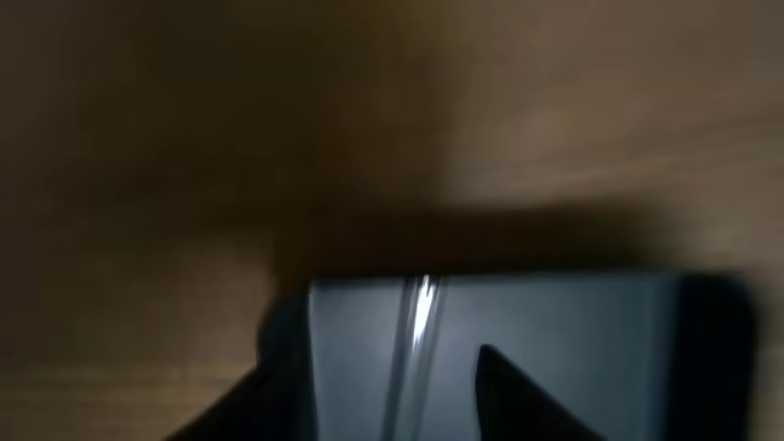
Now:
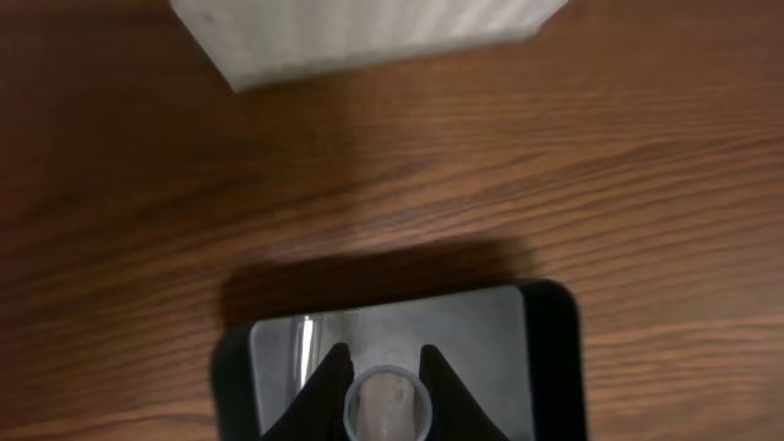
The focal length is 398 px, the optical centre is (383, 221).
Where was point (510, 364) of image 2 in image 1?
[628, 365]
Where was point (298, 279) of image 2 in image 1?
[371, 236]
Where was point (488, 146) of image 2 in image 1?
[638, 76]
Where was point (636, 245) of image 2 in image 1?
out of view
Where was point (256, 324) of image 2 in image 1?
[317, 286]
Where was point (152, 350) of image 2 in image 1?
[197, 305]
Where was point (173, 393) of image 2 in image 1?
[219, 356]
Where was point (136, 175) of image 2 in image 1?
[181, 91]
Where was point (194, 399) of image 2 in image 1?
[240, 365]
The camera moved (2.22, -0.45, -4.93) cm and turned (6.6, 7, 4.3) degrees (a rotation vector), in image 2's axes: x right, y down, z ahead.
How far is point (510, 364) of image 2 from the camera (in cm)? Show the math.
Match in image 1: (628, 365)
Lens distortion: small
Corrected for the turn = (628, 365) rotated by (-6.6, -7, -4.3) degrees = (586, 390)
Disparity in x = 586 - 510 = 76 px
Pixels from centre = 586 - 383 = 203 px
Depth = (focal length * move right - pixels from centre * move ahead) / disparity = (398 * 2.22 - 203 * (-4.93)) / 76 = (883.56 - (-1000.79)) / 76 = 1884.35 / 76 = 24.8 cm
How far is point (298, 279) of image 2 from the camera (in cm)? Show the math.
Match in image 1: (371, 236)
Lens distortion: small
Corrected for the turn = (371, 236) rotated by (-6.6, -7, -4.3) degrees = (324, 285)
Disparity in x = 324 - 298 = 26 px
Pixels from centre = 324 - 383 = -59 px
Depth = (focal length * move right - pixels from centre * move ahead) / disparity = (398 * 2.22 - (-59) * (-4.93)) / 26 = (883.56 - 290.87) / 26 = 592.69 / 26 = 22.8 cm
